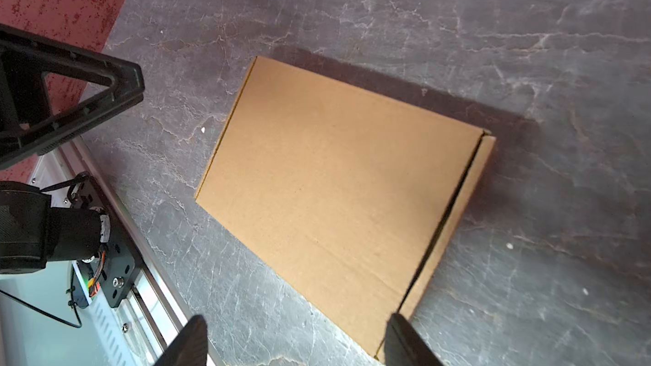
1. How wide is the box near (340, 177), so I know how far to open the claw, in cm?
14.0 centimetres
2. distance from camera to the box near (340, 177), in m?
0.216 metres
